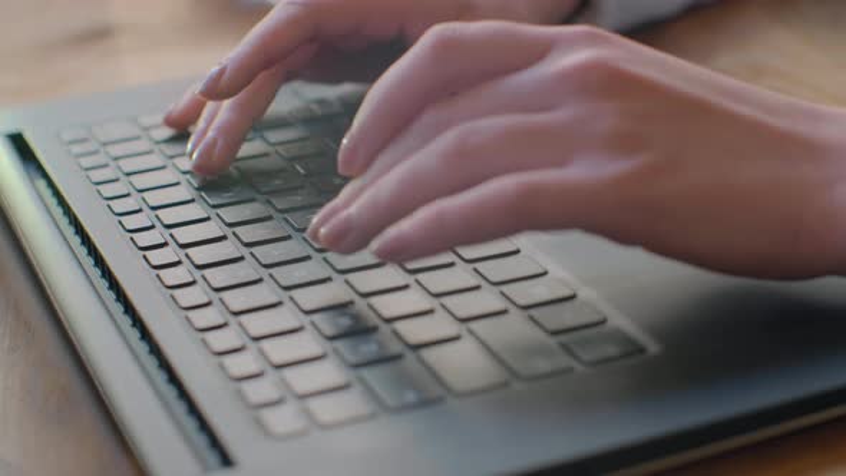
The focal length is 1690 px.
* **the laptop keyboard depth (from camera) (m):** 0.547
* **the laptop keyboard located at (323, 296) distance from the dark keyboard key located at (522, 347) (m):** 0.072
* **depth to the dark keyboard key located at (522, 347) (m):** 0.515
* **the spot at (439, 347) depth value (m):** 0.517
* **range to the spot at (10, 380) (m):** 0.560
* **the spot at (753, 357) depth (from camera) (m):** 0.514
